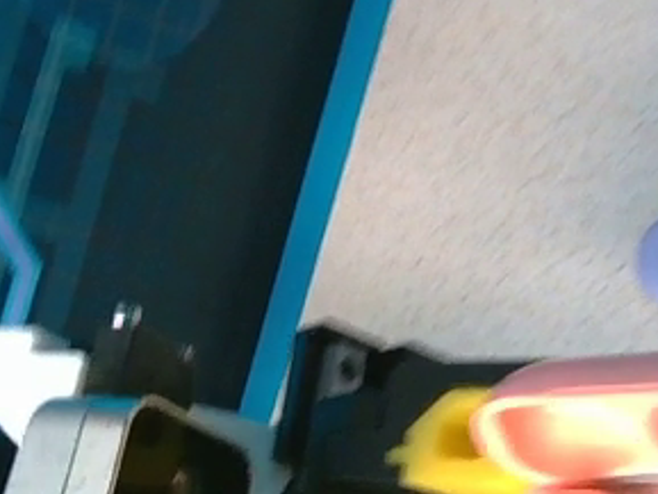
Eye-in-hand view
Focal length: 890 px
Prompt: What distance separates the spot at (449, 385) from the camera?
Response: 17.9 cm.

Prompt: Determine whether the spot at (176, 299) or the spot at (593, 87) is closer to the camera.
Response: The spot at (593, 87).

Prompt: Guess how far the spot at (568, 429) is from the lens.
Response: 14.6 cm.

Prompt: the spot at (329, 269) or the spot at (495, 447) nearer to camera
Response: The spot at (495, 447).

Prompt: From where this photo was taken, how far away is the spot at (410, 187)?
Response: 67.0 cm.

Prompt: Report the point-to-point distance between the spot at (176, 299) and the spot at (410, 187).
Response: 23.7 cm.

